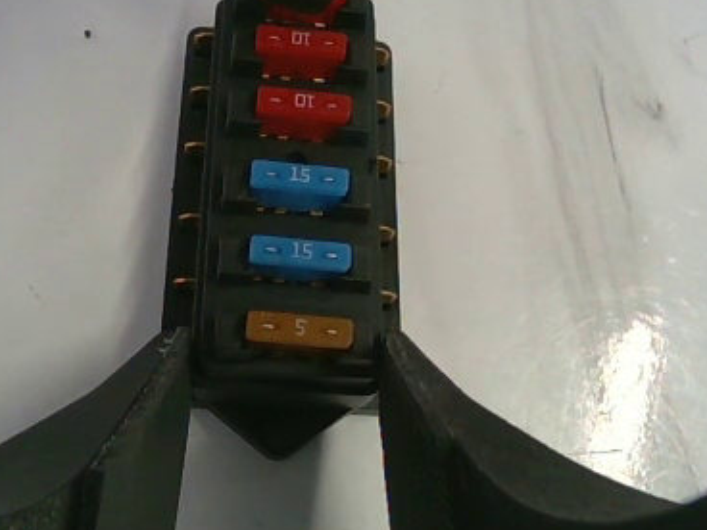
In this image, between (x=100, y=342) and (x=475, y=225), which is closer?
(x=100, y=342)

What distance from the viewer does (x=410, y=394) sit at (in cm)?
10.8

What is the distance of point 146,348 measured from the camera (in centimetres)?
12.5

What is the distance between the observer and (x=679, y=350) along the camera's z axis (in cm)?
18.9

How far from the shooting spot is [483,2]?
8.41 inches

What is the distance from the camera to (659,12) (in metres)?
0.224

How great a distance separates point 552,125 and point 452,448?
138 millimetres

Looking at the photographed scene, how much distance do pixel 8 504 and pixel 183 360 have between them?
66 millimetres

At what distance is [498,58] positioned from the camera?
20.8 cm

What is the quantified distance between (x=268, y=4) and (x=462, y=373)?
93 millimetres

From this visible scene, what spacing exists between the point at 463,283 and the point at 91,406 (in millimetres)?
107

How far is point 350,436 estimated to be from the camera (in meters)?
0.166

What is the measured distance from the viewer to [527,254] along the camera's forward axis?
190mm

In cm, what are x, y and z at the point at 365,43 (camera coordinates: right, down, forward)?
(0.2, -4.8, 16.1)

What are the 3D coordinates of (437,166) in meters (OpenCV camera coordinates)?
(0.021, -0.025, 0.193)

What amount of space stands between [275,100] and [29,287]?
7.0 centimetres

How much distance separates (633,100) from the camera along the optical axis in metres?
0.212

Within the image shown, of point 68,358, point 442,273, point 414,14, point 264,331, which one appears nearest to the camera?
point 264,331

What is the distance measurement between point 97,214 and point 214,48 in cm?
4.7

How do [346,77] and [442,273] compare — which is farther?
[442,273]

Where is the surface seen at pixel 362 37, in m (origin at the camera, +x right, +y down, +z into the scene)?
(0.002, -0.049, 0.161)

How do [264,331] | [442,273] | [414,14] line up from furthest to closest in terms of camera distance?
[414,14]
[442,273]
[264,331]

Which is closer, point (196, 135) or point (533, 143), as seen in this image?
point (196, 135)
